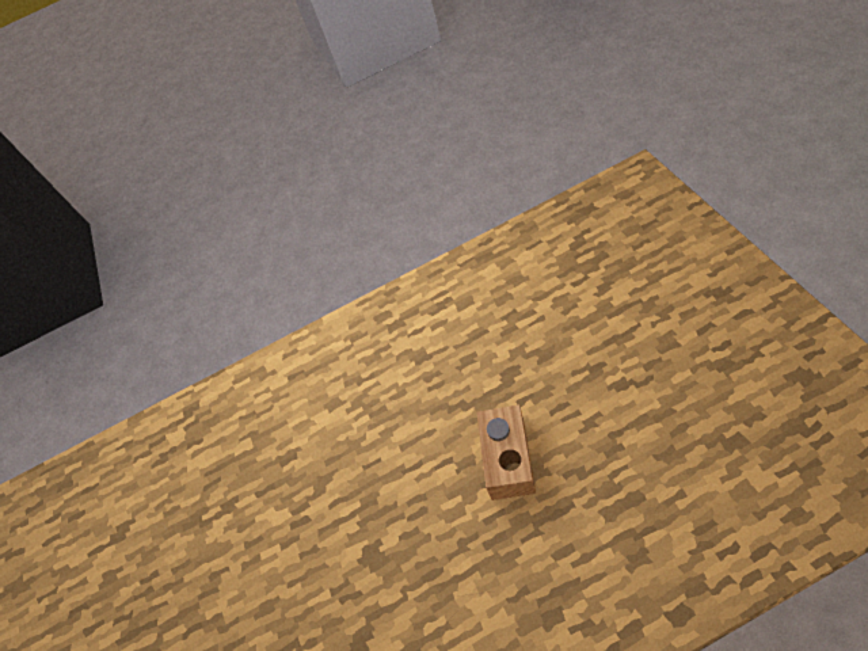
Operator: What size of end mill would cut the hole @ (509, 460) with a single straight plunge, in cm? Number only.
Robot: 2.8
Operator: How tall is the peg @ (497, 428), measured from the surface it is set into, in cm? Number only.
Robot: 0.8
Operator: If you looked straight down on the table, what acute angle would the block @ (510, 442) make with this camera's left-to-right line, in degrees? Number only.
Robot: 86
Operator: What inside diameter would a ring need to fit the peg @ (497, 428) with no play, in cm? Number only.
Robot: 2.8
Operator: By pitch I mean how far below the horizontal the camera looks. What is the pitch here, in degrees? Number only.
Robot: 53
